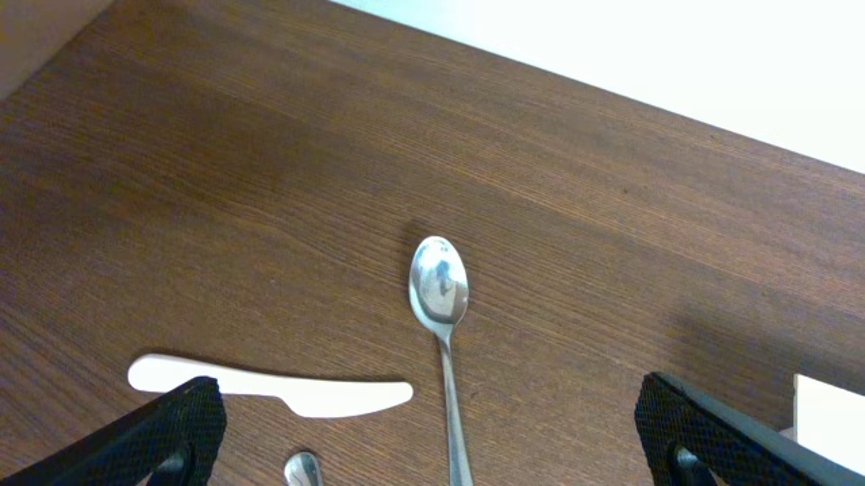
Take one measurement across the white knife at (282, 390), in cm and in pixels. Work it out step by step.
Physical size ≈ 17.1 cm
Opposite edges: (129, 373), (399, 404)
Size in pixels = √((399 - 129)² + (404 - 373)²) = 272 px
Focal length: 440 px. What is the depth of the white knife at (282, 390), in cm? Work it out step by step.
Depth = focal length × physical size / size in pixels = 440 × 17.1 / 272 = 27.7 cm
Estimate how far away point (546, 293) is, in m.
0.32
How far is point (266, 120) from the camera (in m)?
0.37
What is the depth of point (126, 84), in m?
0.38
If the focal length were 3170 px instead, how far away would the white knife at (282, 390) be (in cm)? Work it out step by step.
Depth = focal length × physical size / size in pixels = 3170 × 17.1 / 272 = 199.3 cm
